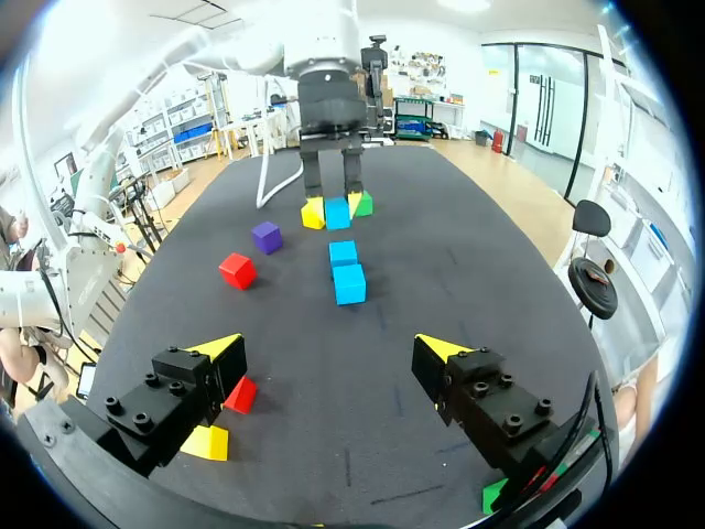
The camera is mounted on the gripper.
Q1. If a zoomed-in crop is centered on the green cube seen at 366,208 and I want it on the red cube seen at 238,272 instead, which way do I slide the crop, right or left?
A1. left

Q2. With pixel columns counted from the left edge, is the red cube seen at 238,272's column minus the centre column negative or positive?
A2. negative

